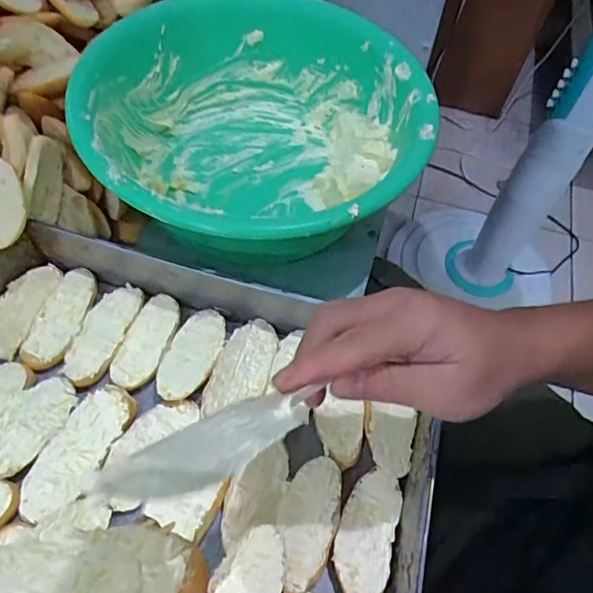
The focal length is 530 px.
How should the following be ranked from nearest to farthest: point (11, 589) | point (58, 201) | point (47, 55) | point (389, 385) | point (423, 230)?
point (11, 589)
point (389, 385)
point (58, 201)
point (47, 55)
point (423, 230)

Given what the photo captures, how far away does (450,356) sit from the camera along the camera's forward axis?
259 millimetres

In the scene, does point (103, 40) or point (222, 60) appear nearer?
point (103, 40)

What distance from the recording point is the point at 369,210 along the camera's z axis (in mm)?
400

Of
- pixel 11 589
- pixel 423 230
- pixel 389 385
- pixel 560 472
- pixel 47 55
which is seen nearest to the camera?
pixel 11 589

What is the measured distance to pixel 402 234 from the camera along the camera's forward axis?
1282mm

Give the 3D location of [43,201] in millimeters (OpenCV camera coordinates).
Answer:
(-215, -81, 442)

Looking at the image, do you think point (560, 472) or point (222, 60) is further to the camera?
point (222, 60)

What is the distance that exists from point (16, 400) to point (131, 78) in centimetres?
31.4

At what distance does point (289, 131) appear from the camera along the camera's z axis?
23.35 inches

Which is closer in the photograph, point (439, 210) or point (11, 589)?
point (11, 589)

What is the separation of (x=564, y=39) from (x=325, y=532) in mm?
1477

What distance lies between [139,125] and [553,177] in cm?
71.6

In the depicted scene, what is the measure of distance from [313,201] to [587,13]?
1232 millimetres

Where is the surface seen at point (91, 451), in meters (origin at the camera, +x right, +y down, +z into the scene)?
(-0.151, 0.114, 0.384)

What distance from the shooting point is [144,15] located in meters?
0.501

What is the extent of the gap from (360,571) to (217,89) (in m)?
0.495

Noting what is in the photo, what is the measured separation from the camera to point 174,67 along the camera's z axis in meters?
0.547

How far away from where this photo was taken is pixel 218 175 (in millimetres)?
550

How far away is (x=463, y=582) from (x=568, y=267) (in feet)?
3.622

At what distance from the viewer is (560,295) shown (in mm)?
1319

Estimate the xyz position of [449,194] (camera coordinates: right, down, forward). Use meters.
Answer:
(0.403, -0.269, 1.402)

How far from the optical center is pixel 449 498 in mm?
423
